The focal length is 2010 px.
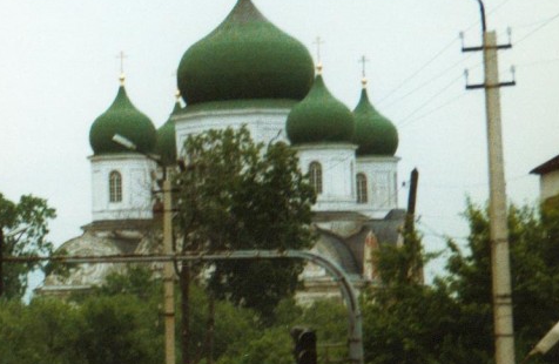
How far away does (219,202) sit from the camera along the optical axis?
262 feet

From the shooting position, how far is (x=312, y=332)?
87.5 feet

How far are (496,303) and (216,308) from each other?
53658 mm

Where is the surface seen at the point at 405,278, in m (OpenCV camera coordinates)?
(2.06, 1.59, 33.09)

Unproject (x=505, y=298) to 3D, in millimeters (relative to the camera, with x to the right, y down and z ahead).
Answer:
(2347, 1217, 21073)

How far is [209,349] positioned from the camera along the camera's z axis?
177 ft

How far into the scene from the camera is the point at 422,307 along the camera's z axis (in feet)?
104

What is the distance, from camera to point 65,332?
2052 inches

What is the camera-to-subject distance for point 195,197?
76388 mm

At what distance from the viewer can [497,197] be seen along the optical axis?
832 inches

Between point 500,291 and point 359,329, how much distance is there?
4.92 metres

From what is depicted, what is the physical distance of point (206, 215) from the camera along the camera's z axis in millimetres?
77021

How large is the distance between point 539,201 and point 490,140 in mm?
14880

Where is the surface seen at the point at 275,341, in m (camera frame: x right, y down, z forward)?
(-0.13, 5.06, 63.94)

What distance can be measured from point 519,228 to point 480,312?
2.76 meters

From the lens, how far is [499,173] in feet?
69.1

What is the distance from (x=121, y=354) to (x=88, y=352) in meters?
0.84
